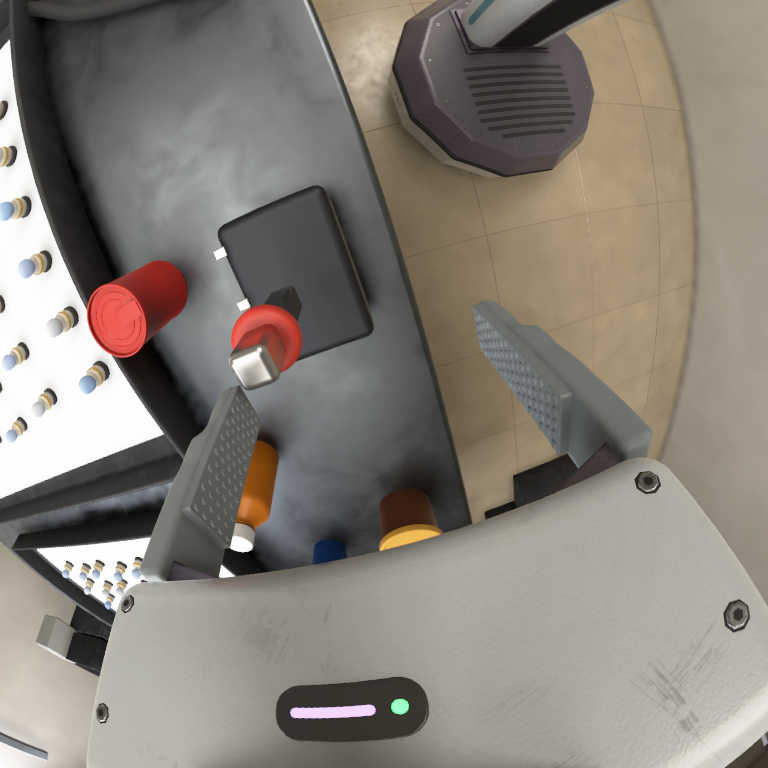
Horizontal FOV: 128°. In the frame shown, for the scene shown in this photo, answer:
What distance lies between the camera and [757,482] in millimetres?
880

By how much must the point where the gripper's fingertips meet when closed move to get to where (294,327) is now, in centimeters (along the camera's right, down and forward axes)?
(-2.9, -1.8, 0.2)

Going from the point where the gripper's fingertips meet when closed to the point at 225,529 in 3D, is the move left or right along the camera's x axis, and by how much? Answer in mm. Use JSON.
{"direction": "left", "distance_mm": 41}

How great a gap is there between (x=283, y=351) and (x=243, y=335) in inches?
0.78

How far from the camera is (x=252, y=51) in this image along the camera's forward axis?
180 millimetres

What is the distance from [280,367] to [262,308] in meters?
0.030

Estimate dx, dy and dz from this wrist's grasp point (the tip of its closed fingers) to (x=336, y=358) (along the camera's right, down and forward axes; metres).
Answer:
(-0.037, -0.018, 0.195)

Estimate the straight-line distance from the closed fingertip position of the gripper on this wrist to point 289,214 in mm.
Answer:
149

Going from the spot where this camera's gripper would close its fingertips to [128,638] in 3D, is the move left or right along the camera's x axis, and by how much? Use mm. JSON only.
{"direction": "left", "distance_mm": 36}

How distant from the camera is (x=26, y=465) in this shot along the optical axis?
35.2 centimetres

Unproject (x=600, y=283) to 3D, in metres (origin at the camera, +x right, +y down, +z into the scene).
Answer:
(0.816, -0.379, 1.086)

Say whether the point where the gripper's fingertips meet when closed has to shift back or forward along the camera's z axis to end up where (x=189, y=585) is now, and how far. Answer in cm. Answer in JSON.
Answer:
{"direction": "back", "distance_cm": 9.7}

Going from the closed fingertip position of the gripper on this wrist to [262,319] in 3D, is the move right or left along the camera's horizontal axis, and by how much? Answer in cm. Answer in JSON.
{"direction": "left", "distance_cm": 4.2}

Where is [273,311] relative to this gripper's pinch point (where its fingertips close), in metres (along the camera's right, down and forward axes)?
(-0.038, -0.024, -0.002)

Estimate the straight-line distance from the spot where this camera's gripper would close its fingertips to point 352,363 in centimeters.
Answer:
20.1

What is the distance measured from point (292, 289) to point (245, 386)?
8.8 cm

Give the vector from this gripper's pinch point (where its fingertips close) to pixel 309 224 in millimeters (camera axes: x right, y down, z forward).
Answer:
(-43, -108, 82)

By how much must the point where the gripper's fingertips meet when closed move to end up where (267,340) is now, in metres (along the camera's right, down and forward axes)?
(-0.035, -0.010, -0.015)

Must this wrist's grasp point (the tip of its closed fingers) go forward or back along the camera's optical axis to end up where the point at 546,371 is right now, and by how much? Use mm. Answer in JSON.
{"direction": "back", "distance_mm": 58}

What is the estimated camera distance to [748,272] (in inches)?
30.02
